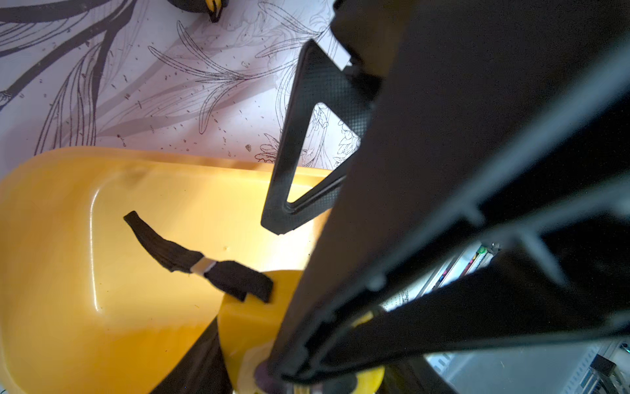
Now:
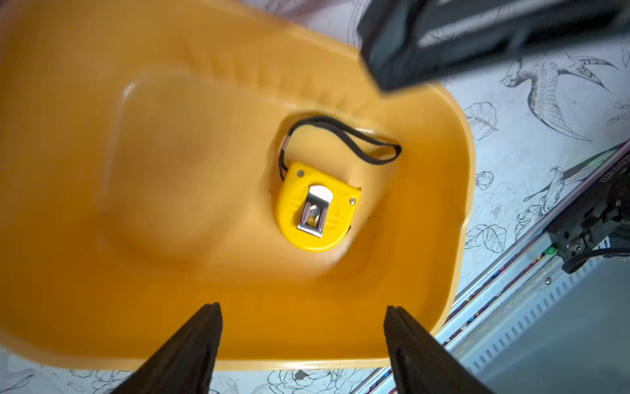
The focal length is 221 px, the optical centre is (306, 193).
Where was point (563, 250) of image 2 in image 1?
[490, 248]
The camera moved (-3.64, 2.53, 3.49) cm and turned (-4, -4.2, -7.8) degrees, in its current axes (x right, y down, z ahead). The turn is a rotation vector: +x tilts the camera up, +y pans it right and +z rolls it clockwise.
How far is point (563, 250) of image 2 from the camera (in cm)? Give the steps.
Match in image 1: (490, 248)
Lens distortion: small
Corrected for the turn = (490, 248) rotated by (4, 4.2, 7.8) degrees = (506, 261)
Disparity in x = 506 - 563 = -57 px
Pixels from centre = 506 - 306 = 200 px
Depth = (focal length * move right - pixels from centre * move ahead) / disparity = (221 * (-3.64) - 200 * 3.49) / (-57) = (-804.44 - 698) / (-57) = -1502.44 / (-57) = 26.4 cm
